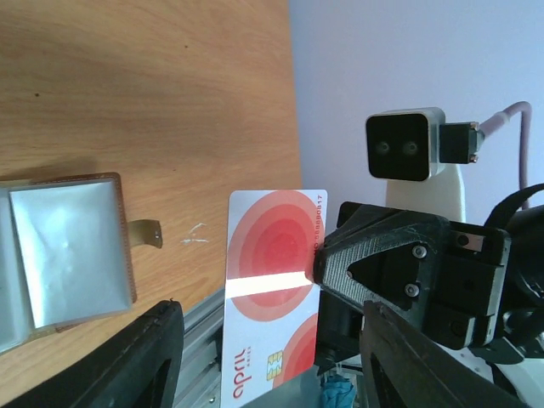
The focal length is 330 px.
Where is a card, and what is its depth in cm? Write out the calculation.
Position in the image: (276, 227)
Edges: (269, 389), (278, 191)
Span in the image = √((278 − 269)² + (389 − 191)²) = 198 px
Actual span ≈ 8.3 cm
Distance = focal length × actual span / span in the image = 330 × 8.3 / 198 = 13.8 cm
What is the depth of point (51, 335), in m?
0.227
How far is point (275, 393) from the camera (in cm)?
54.7
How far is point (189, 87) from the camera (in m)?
0.370
